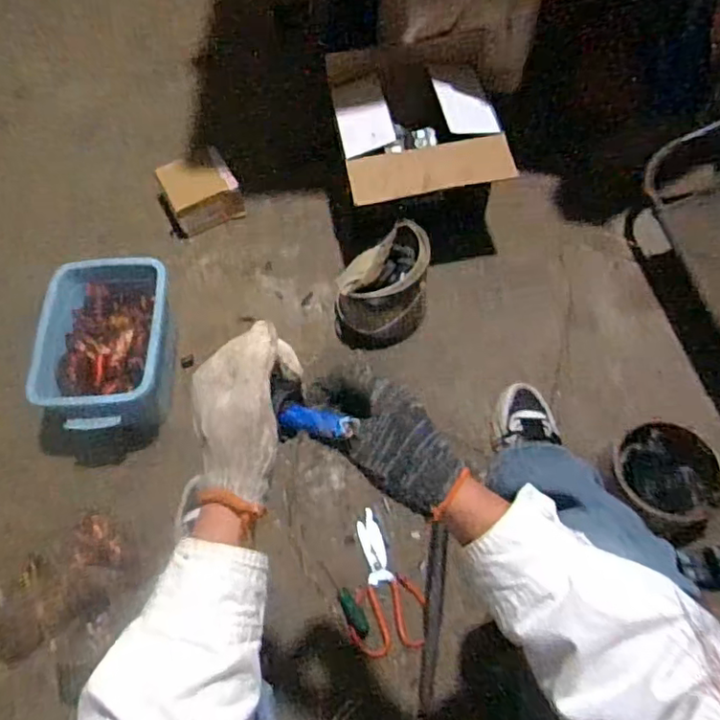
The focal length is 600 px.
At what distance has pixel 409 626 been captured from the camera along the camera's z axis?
2.853 feet

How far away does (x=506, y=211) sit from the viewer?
45.25 inches

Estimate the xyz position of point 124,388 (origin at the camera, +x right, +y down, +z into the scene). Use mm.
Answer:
(-378, 45, 938)

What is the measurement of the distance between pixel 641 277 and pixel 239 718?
3.293ft

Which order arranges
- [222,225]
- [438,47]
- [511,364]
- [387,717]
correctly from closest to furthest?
[387,717], [438,47], [511,364], [222,225]

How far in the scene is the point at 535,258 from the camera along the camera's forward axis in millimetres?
1124

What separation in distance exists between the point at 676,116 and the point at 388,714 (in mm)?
1027

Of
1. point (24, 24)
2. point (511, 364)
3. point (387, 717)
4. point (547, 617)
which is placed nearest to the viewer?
point (547, 617)

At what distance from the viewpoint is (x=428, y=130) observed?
3.431 feet

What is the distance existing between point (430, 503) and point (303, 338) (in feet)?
2.40

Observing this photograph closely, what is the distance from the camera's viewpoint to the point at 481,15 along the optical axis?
2.855ft

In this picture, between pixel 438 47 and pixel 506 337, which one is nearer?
pixel 438 47

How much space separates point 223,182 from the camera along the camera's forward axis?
115.2cm

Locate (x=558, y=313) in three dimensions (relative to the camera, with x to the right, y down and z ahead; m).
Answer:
(0.356, -0.084, 1.093)

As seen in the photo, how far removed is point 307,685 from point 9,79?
1.55 metres

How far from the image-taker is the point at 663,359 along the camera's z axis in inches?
40.69

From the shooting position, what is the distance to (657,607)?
396 mm

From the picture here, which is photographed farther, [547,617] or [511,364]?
[511,364]

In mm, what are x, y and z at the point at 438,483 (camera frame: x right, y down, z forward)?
(53, 85, 414)

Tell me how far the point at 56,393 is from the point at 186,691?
0.68 metres

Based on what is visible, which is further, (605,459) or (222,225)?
(222,225)

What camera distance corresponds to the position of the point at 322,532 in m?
0.93

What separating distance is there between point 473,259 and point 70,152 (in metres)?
0.95
